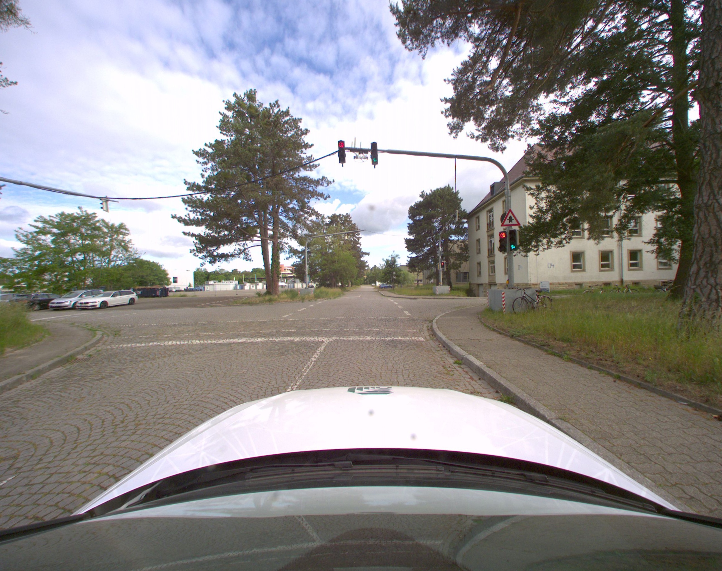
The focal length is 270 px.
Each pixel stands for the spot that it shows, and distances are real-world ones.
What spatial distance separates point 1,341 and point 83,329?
4.84 m

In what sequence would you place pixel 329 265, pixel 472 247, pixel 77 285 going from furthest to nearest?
pixel 329 265, pixel 472 247, pixel 77 285

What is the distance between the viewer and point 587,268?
28.2m

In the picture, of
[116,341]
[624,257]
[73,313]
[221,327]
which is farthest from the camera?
[624,257]

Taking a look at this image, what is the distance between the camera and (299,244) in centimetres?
3118

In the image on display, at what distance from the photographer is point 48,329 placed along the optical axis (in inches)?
396

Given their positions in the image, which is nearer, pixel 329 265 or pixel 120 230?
pixel 120 230

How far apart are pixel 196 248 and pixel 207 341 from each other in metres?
22.1

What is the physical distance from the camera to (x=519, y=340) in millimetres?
6315

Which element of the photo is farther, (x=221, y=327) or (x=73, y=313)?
(x=73, y=313)

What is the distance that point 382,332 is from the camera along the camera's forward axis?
28.1 feet

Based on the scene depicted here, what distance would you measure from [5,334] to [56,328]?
5.53 meters

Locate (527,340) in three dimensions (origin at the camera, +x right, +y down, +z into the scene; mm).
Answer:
(3626, 1253, 6048)

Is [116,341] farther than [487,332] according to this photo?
Yes

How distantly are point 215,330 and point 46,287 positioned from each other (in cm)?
3056

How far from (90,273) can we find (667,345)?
41784mm

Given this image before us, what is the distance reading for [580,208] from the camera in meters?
7.59

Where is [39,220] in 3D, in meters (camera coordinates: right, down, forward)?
(-35.07, -6.73, 29.00)

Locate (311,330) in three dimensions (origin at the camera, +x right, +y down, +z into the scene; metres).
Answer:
(-1.79, 1.52, 8.91)

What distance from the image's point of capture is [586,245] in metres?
28.2

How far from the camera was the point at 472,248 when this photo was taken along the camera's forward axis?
43.3 m

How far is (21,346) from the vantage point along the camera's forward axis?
715cm

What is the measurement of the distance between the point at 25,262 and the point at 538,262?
2041 inches
